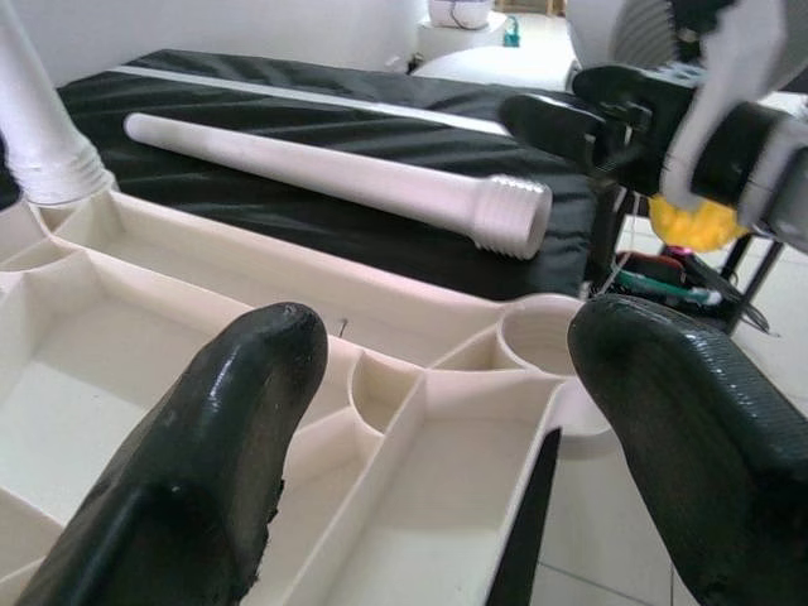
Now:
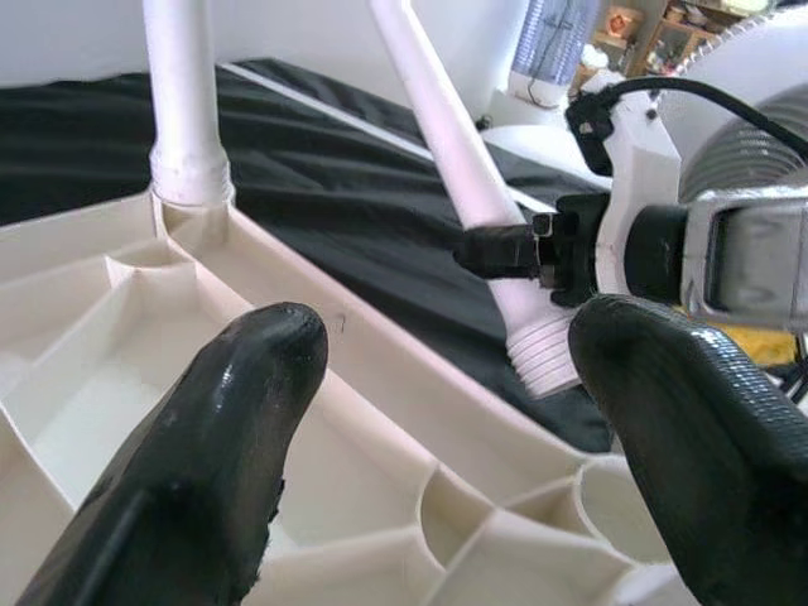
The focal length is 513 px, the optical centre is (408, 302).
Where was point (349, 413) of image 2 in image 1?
hidden
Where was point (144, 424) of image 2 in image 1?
on the gripper
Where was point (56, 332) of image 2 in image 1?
out of view
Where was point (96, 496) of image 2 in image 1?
on the gripper
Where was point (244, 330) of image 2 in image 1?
on the gripper
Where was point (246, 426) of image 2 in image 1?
on the gripper
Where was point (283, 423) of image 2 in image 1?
on the gripper
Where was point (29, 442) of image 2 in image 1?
out of view
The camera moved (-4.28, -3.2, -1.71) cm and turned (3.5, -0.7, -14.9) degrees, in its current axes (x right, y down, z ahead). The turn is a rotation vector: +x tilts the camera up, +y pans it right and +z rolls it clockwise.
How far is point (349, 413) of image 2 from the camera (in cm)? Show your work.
Match in image 1: hidden, so can't triangulate
Estimated depth ≈ 26.4 cm
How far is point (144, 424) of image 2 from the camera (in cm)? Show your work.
Match in image 1: it moves with the camera, so can't triangulate
Estimated depth ≈ 6.2 cm
